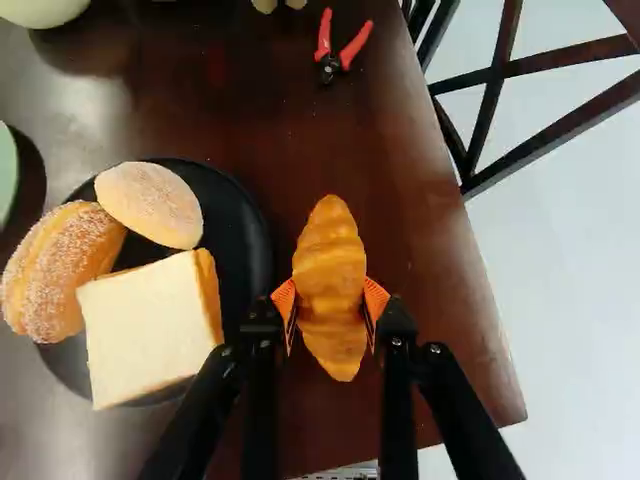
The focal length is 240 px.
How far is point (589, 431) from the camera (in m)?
0.885
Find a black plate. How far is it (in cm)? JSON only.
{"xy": [236, 237], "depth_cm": 26.5}
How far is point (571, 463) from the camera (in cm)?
85.8
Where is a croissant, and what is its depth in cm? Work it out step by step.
Location: (330, 259)
Edge pixels: (328, 195), (330, 374)
Size in the image = sqrt((330 - 328)**2 + (374 - 195)**2) = 179 px
Actual size ~ 13.7 cm
Distance = focal length * actual size / size in the image = 240 * 13.7 / 179 = 18.4 cm
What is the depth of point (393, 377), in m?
0.109
